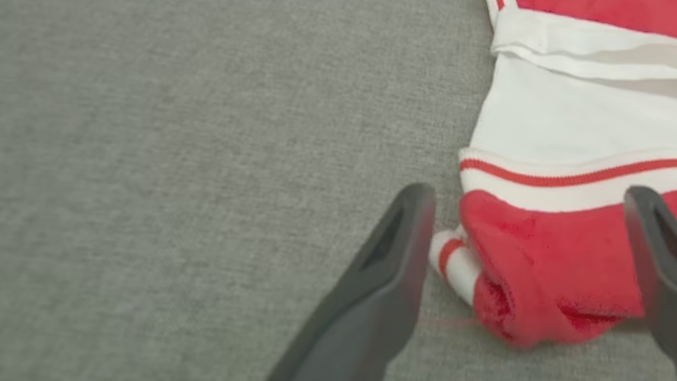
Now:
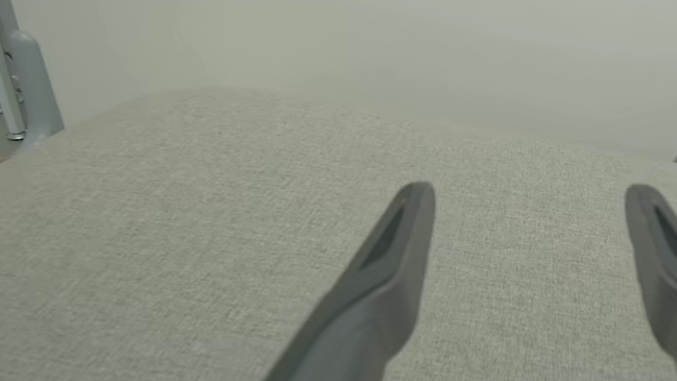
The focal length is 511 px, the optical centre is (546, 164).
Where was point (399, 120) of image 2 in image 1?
out of view
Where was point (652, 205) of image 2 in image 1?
on the gripper
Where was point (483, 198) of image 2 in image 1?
[435, 15]
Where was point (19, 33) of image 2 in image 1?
out of view
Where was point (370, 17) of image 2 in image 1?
out of view
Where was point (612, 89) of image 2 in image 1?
out of view
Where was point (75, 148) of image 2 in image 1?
out of view
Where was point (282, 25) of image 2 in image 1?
out of view
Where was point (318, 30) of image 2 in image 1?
out of view
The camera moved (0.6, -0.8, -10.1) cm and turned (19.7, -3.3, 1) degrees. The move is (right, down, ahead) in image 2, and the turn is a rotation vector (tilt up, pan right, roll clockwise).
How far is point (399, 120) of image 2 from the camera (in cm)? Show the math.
Same point in image 1: out of view, so can't triangulate
Depth ≈ 42.2 cm
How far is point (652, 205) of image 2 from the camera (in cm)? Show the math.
Same point in image 1: it moves with the camera, so can't triangulate
Depth ≈ 9.6 cm
